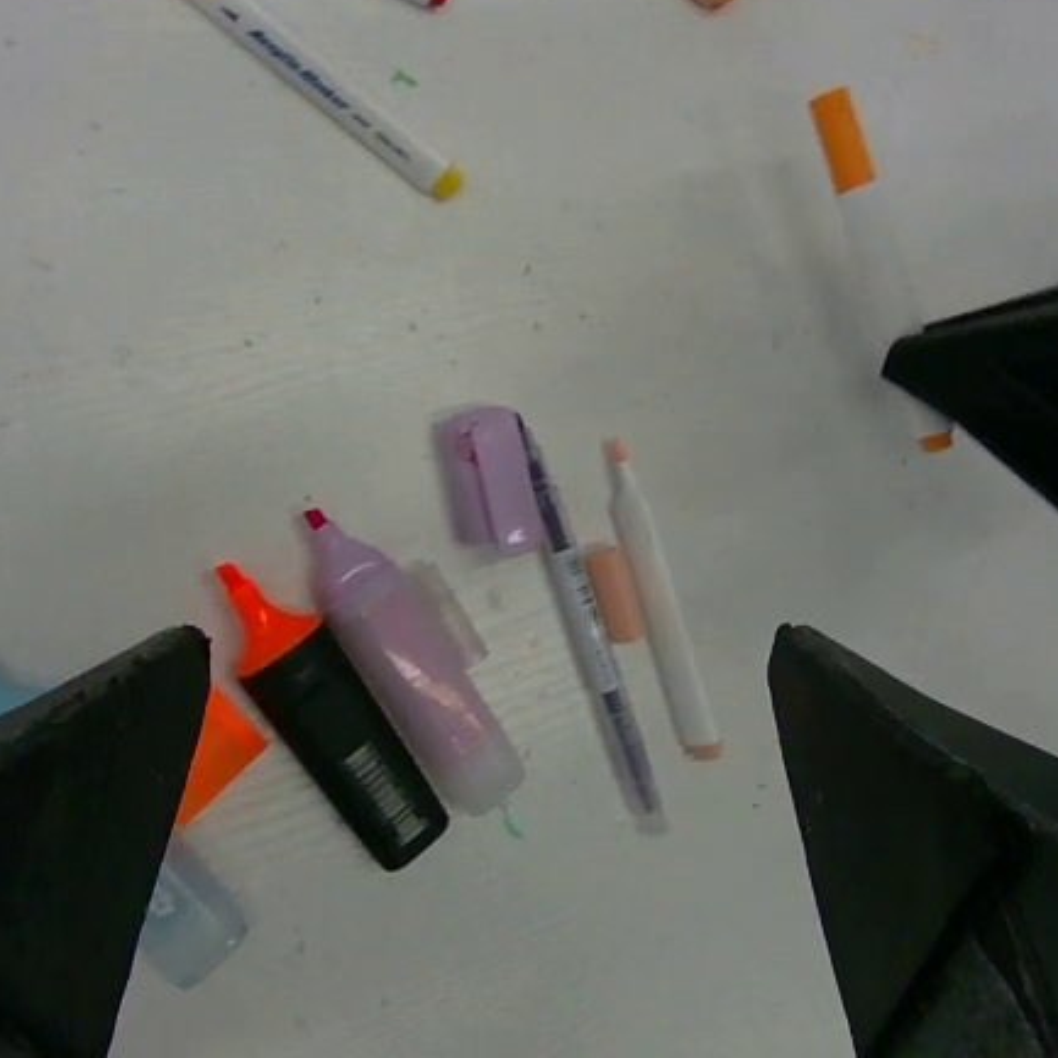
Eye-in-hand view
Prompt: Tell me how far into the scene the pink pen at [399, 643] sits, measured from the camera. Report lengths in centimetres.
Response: 27.0 centimetres.

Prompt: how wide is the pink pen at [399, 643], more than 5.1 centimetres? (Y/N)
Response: N.

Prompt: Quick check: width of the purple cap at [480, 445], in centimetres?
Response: 2.5 centimetres.

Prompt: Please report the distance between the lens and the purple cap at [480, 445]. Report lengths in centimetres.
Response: 28.0 centimetres.

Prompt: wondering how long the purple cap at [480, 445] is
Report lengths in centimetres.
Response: 4.5 centimetres.

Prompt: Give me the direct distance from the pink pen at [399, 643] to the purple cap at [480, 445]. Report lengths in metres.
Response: 0.061 metres.

